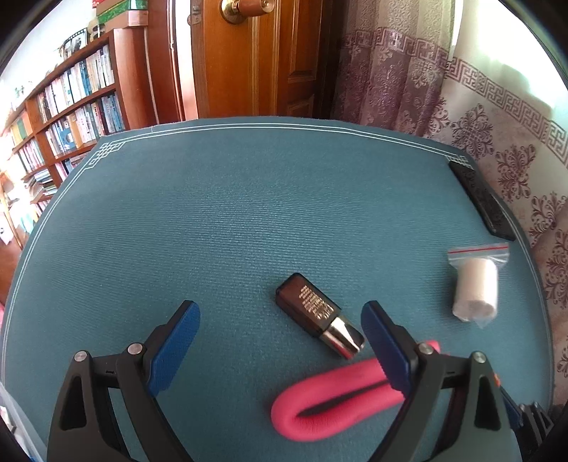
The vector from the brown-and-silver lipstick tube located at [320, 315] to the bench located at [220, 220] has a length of 11.1 centimetres.
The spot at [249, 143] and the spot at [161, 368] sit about 25.7 centimetres from each other.
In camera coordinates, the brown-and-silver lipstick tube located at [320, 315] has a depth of 11.2 centimetres.
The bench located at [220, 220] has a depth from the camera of 17.5 centimetres.
